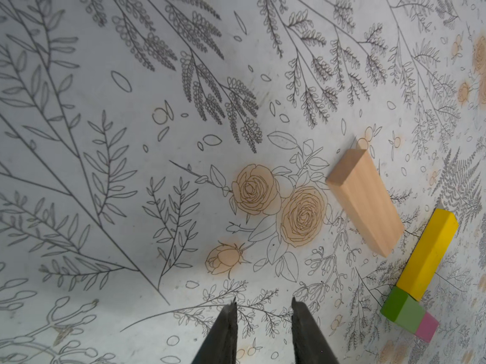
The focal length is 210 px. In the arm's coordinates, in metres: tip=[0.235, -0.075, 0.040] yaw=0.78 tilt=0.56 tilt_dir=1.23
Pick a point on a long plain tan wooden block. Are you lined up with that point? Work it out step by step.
Long plain tan wooden block: at (353, 181)
Spot straight below the gripper: (231, 272)
Gap right in the image ≈ 0.078 m
Gap up in the image ≈ 0.044 m
Image right, in the arm's axes = (cos(yaw), sin(yaw)) = (cos(0.78), sin(0.78)) = (0.711, 0.703)
Image up, in the arm's axes = (-sin(yaw), cos(yaw)) = (-0.703, 0.711)
Move = gap right × image right + gap up × image up = 0.078 × (0.711, 0.703) + 0.044 × (-0.703, 0.711) = (0.025, 0.086) m
New position = tip + move = (0.235, -0.075) + (0.025, 0.086) = (0.260, 0.011) m
Distance to move = √(0.025² + 0.086²) = 0.090 m
Lined up (within 0.02 m)? 0.090 ≥ 0.02, so no
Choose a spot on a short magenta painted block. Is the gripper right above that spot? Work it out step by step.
Short magenta painted block: at (429, 323)
Spot straight below the gripper: (231, 272)
Gap right in the image ≈ 0.239 m
Gap up in the image ≈ -0.134 m
Image right, in the arm's axes = (cos(yaw), sin(yaw)) = (cos(0.78), sin(0.78)) = (0.711, 0.703)
Image up, in the arm's axes = (-sin(yaw), cos(yaw)) = (-0.703, 0.711)
Move = gap right × image right + gap up × image up = 0.239 × (0.711, 0.703) + (-0.134) × (-0.703, 0.711) = (0.264, 0.073) m
New position = tip + move = (0.235, -0.075) + (0.264, 0.073) = (0.499, -0.002) m
Distance to move = √(0.264² + 0.073²) = 0.274 m
Lined up (within 0.02 m)? 0.274 ≥ 0.02, so no
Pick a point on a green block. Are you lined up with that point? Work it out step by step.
Green block: at (402, 310)
Spot straight below the gripper: (231, 272)
Gap right in the image ≈ 0.169 m
Gap up in the image ≈ -0.087 m
Image right, in the arm's axes = (cos(yaw), sin(yaw)) = (cos(0.78), sin(0.78)) = (0.711, 0.703)
Image up, in the arm's axes = (-sin(yaw), cos(yaw)) = (-0.703, 0.711)
Move = gap right × image right + gap up × image up = 0.169 × (0.711, 0.703) + (-0.087) × (-0.703, 0.711) = (0.181, 0.057) m
New position = tip + move = (0.235, -0.075) + (0.181, 0.057) = (0.416, -0.018) m
Distance to move = √(0.181² + 0.057²) = 0.190 m
Lined up (within 0.02 m)? 0.190 ≥ 0.02, so no
